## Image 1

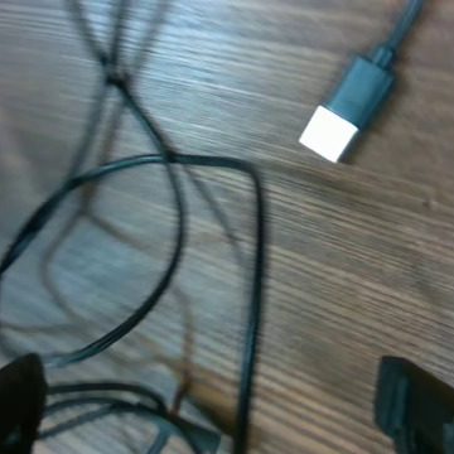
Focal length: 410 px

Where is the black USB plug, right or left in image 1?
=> right
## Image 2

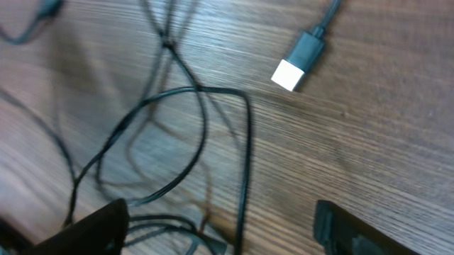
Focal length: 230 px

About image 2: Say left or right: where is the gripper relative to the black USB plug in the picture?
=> left
